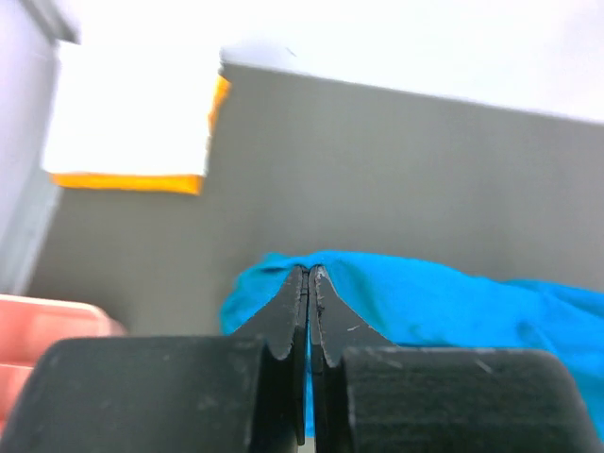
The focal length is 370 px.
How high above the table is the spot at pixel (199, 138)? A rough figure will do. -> around 0.05 m
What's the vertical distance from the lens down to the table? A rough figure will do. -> around 0.47 m
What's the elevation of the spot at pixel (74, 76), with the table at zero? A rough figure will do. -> around 0.06 m
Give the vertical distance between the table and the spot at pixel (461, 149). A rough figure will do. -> around 0.00 m
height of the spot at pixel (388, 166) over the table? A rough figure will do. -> around 0.00 m
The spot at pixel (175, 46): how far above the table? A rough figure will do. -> around 0.05 m
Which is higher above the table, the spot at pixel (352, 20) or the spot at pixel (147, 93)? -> the spot at pixel (352, 20)
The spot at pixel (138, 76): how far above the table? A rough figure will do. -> around 0.06 m
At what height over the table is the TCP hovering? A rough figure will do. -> around 0.32 m
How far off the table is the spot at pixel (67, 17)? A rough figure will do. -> around 0.04 m
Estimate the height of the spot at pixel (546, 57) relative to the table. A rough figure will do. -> around 0.10 m
